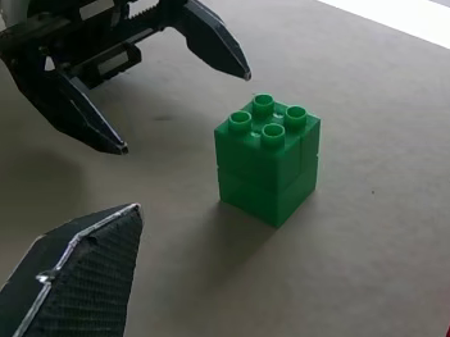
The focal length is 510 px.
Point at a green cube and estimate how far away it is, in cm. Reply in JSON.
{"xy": [266, 141], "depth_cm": 18.8}
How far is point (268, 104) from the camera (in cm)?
20.3
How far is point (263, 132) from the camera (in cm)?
19.1
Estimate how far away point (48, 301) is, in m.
0.064
